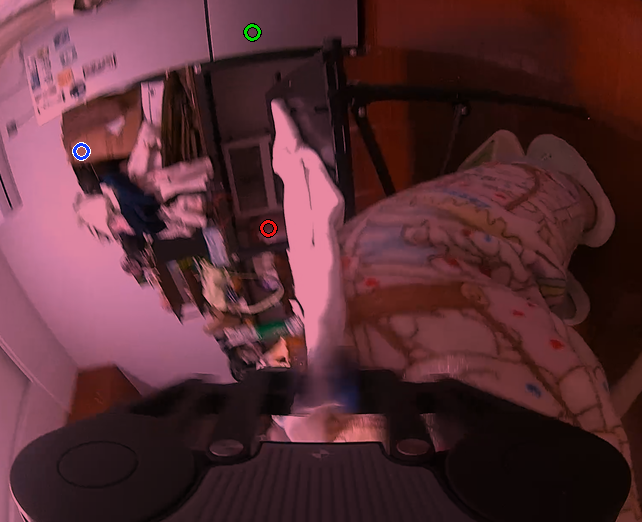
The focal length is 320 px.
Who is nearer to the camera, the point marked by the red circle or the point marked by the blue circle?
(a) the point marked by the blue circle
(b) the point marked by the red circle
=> (a) the point marked by the blue circle
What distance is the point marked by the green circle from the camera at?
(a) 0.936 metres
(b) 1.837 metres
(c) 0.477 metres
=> (a) 0.936 metres
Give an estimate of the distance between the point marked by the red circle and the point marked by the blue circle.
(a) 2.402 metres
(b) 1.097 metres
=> (b) 1.097 metres
